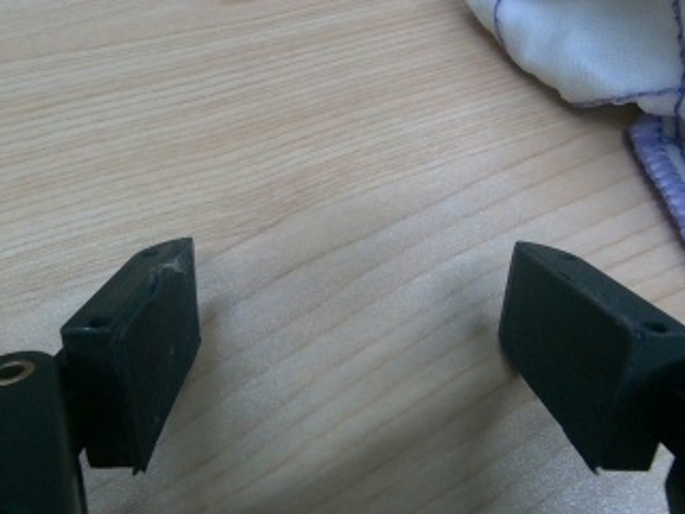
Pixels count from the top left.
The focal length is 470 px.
<question>Which of the cloth located at (668,73) and the spot at (142,339) is at the greater distance from the camera?</question>
<answer>The cloth located at (668,73).</answer>
<question>which is deeper the spot at (313,337) or the spot at (125,135)</question>
<answer>The spot at (125,135).</answer>
<question>Depth reading at the spot at (439,163)?</question>
<answer>Around 12.9 centimetres.</answer>
<question>Please tell me the depth of the spot at (397,37) as seen from the camera.</question>
<answer>Around 15.4 centimetres.</answer>
